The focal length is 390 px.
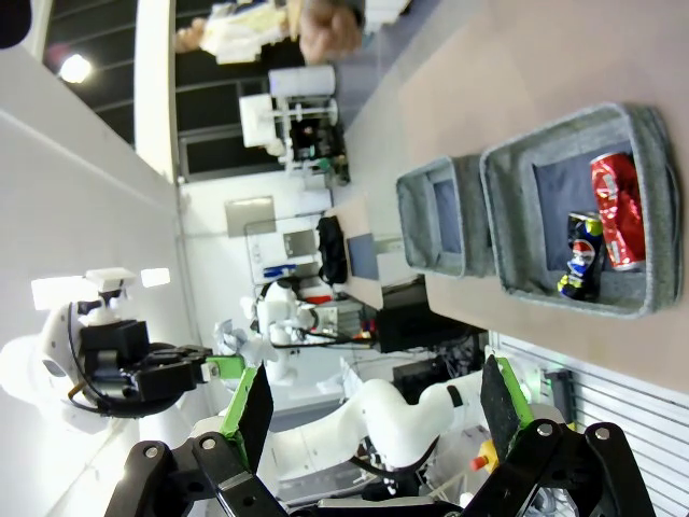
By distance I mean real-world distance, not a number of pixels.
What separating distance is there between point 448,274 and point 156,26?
21.827 feet

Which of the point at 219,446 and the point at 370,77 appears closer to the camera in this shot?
the point at 219,446

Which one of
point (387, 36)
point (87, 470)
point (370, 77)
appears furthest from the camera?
point (370, 77)

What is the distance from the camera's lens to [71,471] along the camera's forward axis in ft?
5.291

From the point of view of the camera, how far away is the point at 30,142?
1.787 m

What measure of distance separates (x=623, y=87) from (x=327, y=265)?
2262mm

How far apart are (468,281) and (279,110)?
5.000m

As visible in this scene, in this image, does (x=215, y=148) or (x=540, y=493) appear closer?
(x=540, y=493)

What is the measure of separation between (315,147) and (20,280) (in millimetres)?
4025

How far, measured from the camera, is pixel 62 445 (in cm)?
162.4

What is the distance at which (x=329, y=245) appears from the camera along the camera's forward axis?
2.525 metres

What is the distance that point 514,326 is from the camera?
0.671 m

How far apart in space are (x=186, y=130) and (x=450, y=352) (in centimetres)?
546.1

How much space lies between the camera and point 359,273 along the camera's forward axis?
2.237m

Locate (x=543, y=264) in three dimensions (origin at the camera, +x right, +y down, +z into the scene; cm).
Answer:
(30.9, -0.9, 55.5)

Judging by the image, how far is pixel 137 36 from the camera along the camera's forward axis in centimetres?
495.5

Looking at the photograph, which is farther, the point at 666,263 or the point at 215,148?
the point at 215,148

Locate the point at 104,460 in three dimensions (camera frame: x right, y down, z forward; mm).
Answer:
(-1490, 1196, 1968)

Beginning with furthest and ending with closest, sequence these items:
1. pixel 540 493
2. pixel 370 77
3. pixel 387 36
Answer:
pixel 370 77, pixel 387 36, pixel 540 493

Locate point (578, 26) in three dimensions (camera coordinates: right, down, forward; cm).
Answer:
(30.4, -31.3, 37.3)

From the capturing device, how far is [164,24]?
199.09 inches

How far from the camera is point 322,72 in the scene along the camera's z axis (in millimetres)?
4645

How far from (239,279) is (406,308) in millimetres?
4338
